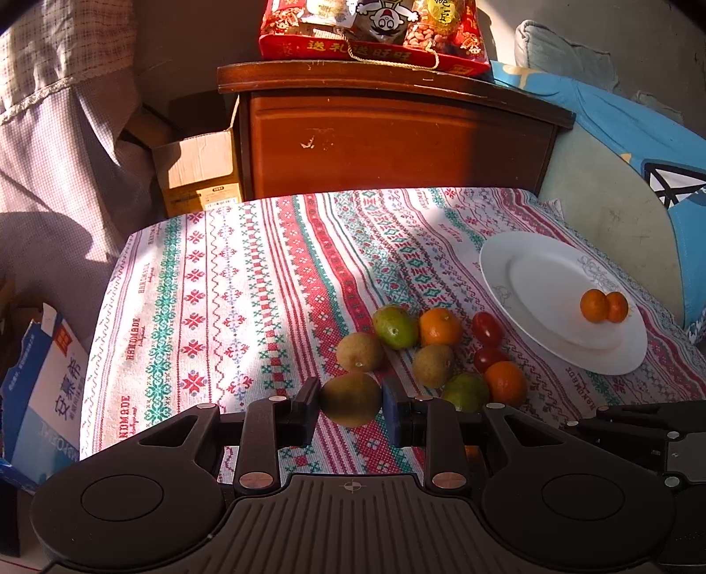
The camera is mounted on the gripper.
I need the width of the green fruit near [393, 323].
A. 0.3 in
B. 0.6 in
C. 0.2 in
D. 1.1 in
D.

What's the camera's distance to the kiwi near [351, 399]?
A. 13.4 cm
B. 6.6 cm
A.

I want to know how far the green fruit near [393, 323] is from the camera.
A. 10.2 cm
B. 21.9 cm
B.

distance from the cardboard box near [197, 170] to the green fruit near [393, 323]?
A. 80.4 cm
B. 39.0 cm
B.

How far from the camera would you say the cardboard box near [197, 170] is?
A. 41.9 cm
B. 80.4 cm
A.

